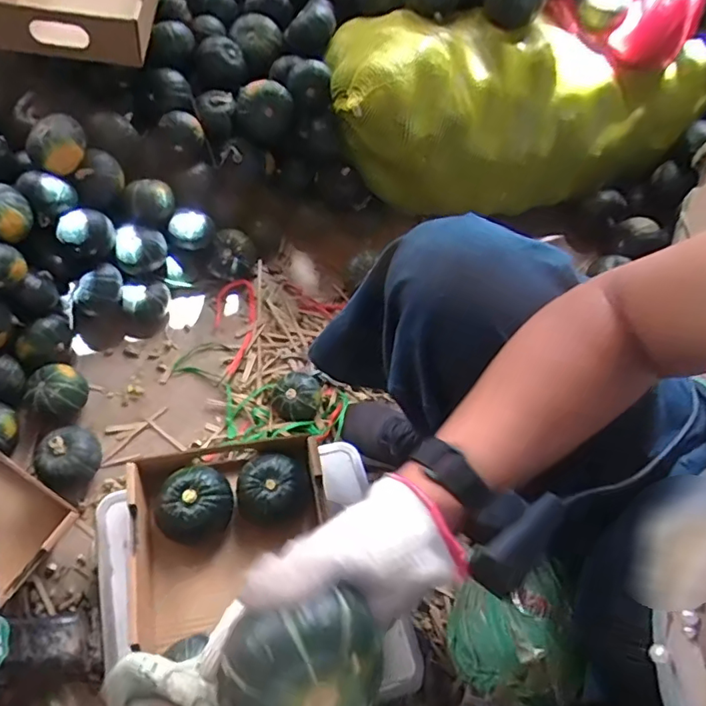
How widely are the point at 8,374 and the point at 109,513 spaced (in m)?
0.276

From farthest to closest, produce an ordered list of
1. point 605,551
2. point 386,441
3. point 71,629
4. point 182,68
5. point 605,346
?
point 182,68
point 386,441
point 71,629
point 605,551
point 605,346

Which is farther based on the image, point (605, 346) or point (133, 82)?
point (133, 82)

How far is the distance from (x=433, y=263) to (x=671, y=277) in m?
0.153

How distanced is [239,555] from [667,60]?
1145mm

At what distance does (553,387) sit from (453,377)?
0.366 ft

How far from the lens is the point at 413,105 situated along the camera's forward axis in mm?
829

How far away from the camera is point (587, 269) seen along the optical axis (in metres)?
1.035

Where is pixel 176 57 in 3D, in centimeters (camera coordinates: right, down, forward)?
(-27.0, -44.7, 80.9)

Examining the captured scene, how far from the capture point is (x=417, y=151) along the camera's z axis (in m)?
0.865

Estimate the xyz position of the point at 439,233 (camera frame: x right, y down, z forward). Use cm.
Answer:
(6.5, -9.1, 41.9)

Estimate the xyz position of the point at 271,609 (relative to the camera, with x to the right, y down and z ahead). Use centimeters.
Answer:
(-4.2, 13.3, 26.8)

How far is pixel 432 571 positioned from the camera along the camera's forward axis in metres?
0.325

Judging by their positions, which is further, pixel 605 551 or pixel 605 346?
pixel 605 551

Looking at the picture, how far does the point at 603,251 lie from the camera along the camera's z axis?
1.051 m

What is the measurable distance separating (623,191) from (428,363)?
2.743 ft

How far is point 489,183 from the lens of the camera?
987 millimetres

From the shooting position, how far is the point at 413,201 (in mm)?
1011

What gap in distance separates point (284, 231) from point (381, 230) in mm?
181

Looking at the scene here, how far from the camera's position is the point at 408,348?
1.448ft

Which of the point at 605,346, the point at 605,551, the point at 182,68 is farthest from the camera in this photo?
the point at 182,68

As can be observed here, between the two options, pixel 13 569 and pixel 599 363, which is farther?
pixel 13 569

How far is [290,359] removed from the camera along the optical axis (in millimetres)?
855
